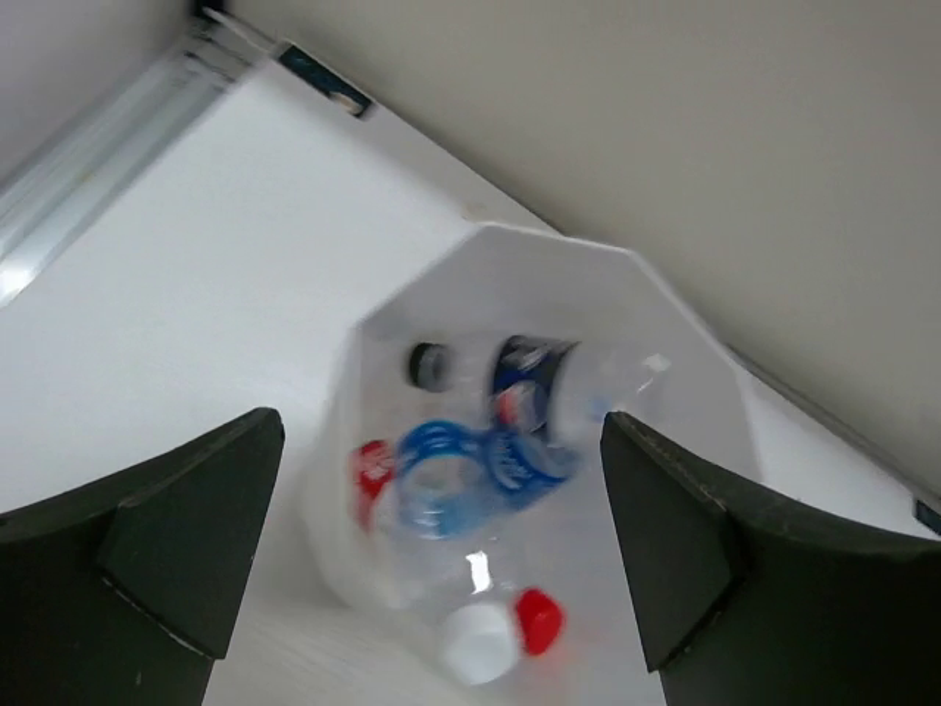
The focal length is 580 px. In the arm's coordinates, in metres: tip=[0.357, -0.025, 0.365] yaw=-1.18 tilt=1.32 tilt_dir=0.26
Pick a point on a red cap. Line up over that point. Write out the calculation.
Red cap: at (541, 619)
Spot straight below the gripper: (259, 541)
Gap right in the picture: about 0.130 m
Gap up in the picture: about -0.051 m
Picture right, in the arm's axes = (cos(yaw), sin(yaw)) = (cos(-1.18), sin(-1.18)) = (0.381, -0.925)
Picture up, in the arm's axes = (-sin(yaw), cos(yaw)) = (0.925, 0.381)
Move = gap right * picture right + gap up * picture up = 0.130 * (0.381, -0.925) + (-0.051) * (0.925, 0.381) = (0.002, -0.140) m
Target = tip + move = (0.357, -0.025) + (0.002, -0.140) = (0.359, -0.165) m
Distance to move = sqrt(0.002^2 + (-0.140)^2) = 0.140 m
Lined up before moving (within 0.02 m)? 0.140 >= 0.02, so no
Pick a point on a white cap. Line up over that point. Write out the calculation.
White cap: at (474, 647)
Spot straight below the gripper: (259, 541)
Gap right in the picture: about 0.056 m
Gap up in the picture: about -0.059 m
Picture right, in the arm's axes = (cos(yaw), sin(yaw)) = (cos(-1.18), sin(-1.18)) = (0.381, -0.925)
Picture up, in the arm's axes = (-sin(yaw), cos(yaw)) = (0.925, 0.381)
Move = gap right * picture right + gap up * picture up = 0.056 * (0.381, -0.925) + (-0.059) * (0.925, 0.381) = (-0.033, -0.074) m
Target = tip + move = (0.357, -0.025) + (-0.033, -0.074) = (0.324, -0.099) m
Distance to move = sqrt((-0.033)^2 + (-0.074)^2) = 0.081 m
Lined up before moving (within 0.02 m)? 0.081 >= 0.02, so no
